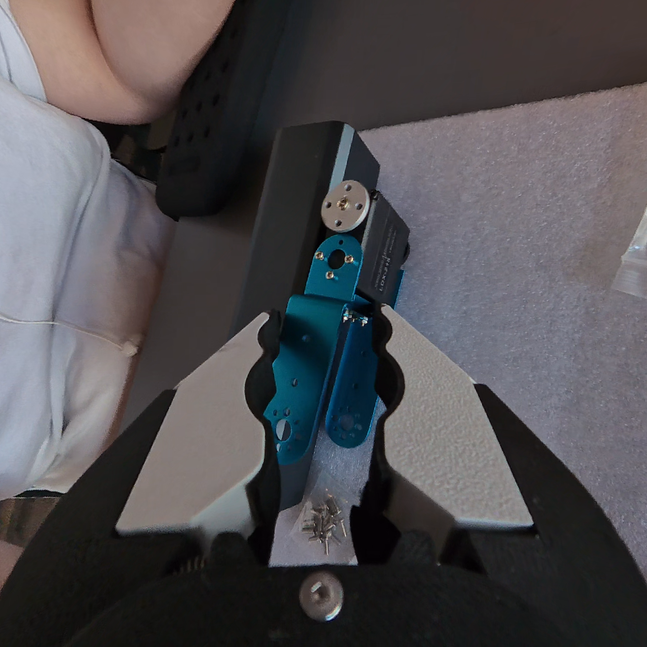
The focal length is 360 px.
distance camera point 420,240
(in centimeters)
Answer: Its depth is about 18.1 centimeters.
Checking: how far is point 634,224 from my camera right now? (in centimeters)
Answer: I'd say 13.7 centimeters.
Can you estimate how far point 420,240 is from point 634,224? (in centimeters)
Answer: About 8.1 centimeters.
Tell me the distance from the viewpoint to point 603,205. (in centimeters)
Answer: I'd say 14.4 centimeters.
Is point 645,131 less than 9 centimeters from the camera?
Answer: No
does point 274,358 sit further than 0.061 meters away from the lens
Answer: Yes
